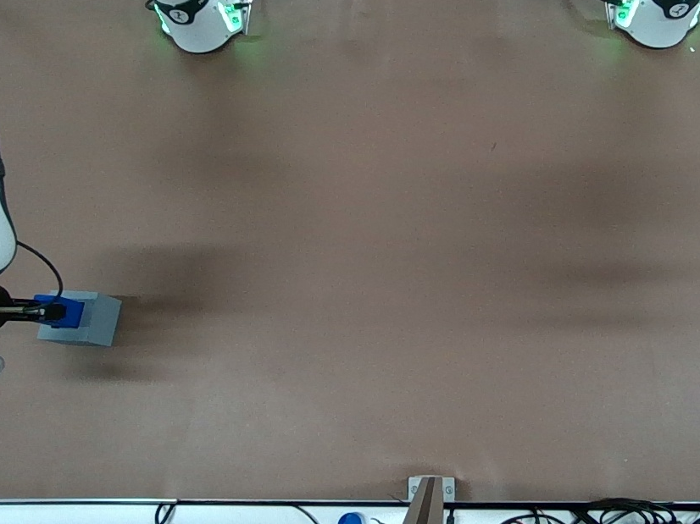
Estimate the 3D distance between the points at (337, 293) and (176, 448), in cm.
39.1
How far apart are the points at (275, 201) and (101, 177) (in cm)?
38.2
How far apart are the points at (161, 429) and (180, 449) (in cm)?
5.3
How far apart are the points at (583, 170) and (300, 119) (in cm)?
62.1
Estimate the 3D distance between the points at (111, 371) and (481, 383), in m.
0.691
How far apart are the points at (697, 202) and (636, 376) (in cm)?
38.0
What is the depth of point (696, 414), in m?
0.994
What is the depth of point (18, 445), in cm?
99.7
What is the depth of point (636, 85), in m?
1.247
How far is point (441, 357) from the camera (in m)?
1.043
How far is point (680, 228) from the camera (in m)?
1.121
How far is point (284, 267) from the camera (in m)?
1.113
